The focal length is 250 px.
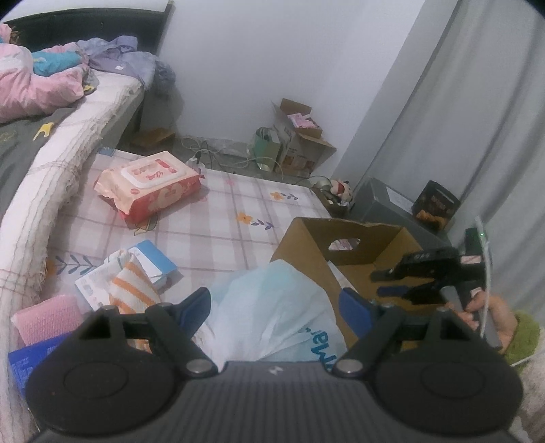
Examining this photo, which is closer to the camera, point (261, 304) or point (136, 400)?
point (136, 400)

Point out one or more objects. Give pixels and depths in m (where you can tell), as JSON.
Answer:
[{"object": "orange-striped cloth", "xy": [133, 289], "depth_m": 0.182}, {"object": "bed", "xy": [55, 137]}, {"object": "plaid mattress", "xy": [211, 218], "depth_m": 0.453}, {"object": "grey box", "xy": [392, 204], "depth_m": 1.126}, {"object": "open cardboard box", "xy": [300, 238], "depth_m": 0.331}]

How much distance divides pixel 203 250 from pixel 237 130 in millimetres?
1616

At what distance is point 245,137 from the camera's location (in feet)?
6.042

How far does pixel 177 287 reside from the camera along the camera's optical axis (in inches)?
12.65

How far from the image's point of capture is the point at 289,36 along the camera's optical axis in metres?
1.377

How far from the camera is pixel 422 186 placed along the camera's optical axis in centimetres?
130.6

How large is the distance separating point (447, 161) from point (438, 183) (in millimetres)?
206

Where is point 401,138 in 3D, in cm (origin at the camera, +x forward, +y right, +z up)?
(143.5, 80.6, 60.0)

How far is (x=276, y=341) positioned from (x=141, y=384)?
6.63 inches

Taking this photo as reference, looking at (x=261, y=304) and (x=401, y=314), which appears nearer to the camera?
(x=401, y=314)

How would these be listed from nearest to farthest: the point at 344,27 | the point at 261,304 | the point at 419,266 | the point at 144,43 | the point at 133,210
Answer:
the point at 261,304 < the point at 419,266 < the point at 133,210 < the point at 144,43 < the point at 344,27

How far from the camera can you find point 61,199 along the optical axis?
27.5 centimetres

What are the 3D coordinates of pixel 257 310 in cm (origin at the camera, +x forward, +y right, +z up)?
(22.0, -1.9, -7.2)

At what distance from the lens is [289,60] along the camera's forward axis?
4.935 ft

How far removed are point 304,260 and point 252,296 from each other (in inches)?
4.21

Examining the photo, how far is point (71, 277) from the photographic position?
246 millimetres

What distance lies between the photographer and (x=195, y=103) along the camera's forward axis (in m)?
1.553
